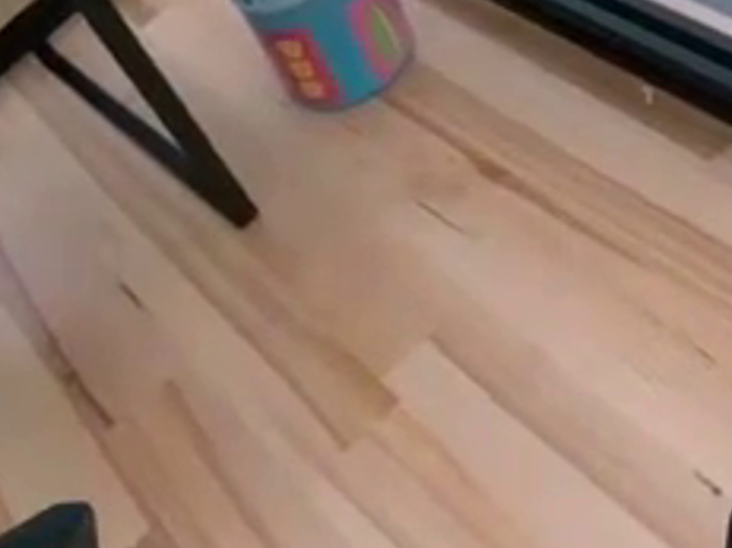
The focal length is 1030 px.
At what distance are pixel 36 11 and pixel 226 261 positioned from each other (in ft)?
0.754

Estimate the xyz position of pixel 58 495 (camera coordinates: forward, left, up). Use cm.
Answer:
(39.0, 11.9, -8.6)

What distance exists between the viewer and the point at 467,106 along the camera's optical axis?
43.6 centimetres

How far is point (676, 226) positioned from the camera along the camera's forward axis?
0.366 meters

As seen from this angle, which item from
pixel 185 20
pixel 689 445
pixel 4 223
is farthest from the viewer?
pixel 185 20

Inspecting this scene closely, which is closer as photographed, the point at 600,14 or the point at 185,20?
the point at 600,14

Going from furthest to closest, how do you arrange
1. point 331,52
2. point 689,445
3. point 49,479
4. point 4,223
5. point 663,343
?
point 4,223 > point 331,52 > point 49,479 > point 663,343 > point 689,445

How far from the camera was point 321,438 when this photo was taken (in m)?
0.364

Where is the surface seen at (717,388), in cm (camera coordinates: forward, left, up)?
(32.5, -11.0, -3.6)

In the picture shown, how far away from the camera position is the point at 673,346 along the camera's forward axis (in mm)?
338

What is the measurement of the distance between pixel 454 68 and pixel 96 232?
0.176m

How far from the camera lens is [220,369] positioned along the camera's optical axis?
0.400 meters

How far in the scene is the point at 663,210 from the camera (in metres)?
0.372

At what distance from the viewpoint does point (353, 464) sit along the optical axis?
353 millimetres

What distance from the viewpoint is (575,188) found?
0.391 metres

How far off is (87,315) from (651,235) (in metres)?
0.235

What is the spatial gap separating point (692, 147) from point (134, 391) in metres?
0.231

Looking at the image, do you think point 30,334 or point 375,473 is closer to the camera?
point 375,473

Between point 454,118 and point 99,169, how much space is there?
0.579 ft

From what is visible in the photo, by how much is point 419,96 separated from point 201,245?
0.113 meters

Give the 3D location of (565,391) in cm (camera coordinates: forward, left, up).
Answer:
(34.3, -6.6, -3.9)

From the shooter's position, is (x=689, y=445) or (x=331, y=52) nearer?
(x=689, y=445)

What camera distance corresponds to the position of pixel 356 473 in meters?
0.350
